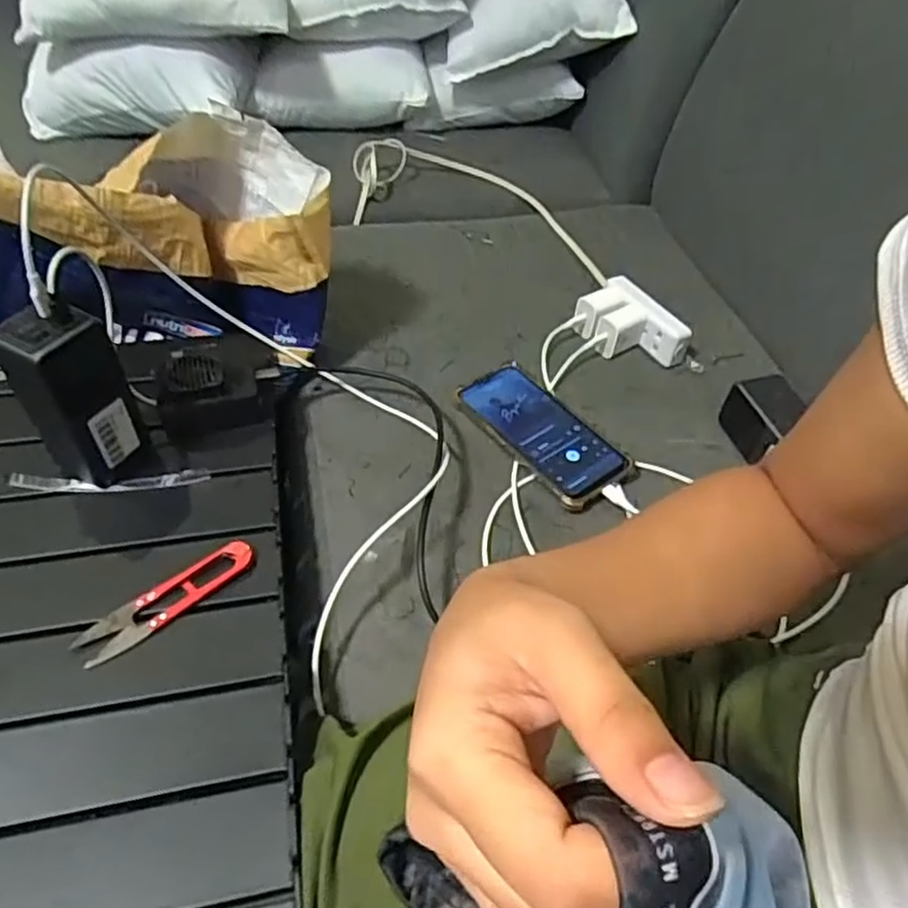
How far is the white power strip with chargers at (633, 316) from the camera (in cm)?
71.3
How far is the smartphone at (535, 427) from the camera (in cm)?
62.3
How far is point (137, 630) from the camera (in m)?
0.450
